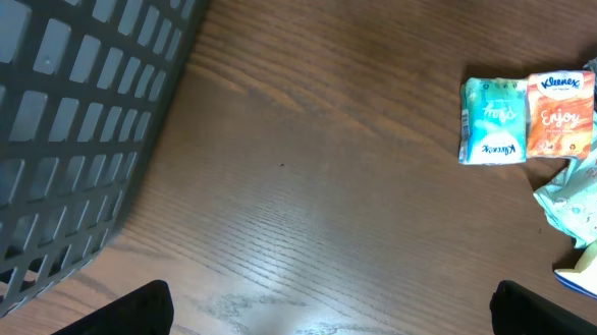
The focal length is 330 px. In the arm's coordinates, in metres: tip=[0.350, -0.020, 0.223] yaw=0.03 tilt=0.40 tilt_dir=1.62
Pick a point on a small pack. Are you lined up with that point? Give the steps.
Small pack: pixel (492, 146)
Spot straight below the gripper: (329, 204)
Error right in the picture ≈ 0.142 m
Error up in the picture ≈ 0.057 m
Picture right, in the arm's axes = (cos(yaw), sin(yaw)) = (cos(0.03), sin(0.03)) = (1.000, 0.030)
Picture up, in the arm's axes = (-sin(yaw), cos(yaw)) = (-0.030, 1.000)
Move = error right · picture right + error up · picture up = 0.142 · (1.000, 0.030) + 0.057 · (-0.030, 1.000) = (0.140, 0.061) m
Goal = tip + move = (0.350, -0.020) + (0.140, 0.061) = (0.490, 0.041) m
Distance to move = √(0.140² + 0.061²) = 0.153 m
Lined up (within 0.02 m)? 0.153 ≥ 0.02, so no
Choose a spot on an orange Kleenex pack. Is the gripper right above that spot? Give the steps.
Orange Kleenex pack: pixel (560, 90)
Spot straight below the gripper: (329, 204)
Error right in the picture ≈ 0.196 m
Error up in the picture ≈ 0.104 m
Picture right, in the arm's axes = (cos(yaw), sin(yaw)) = (cos(0.03), sin(0.03)) = (1.000, 0.030)
Picture up, in the arm's axes = (-sin(yaw), cos(yaw)) = (-0.030, 1.000)
Move = error right · picture right + error up · picture up = 0.196 · (1.000, 0.030) + 0.104 · (-0.030, 1.000) = (0.193, 0.110) m
Goal = tip + move = (0.350, -0.020) + (0.193, 0.110) = (0.543, 0.090) m
Distance to move = √(0.193² + 0.110²) = 0.222 m
Lined up (within 0.02 m)? 0.222 ≥ 0.02, so no
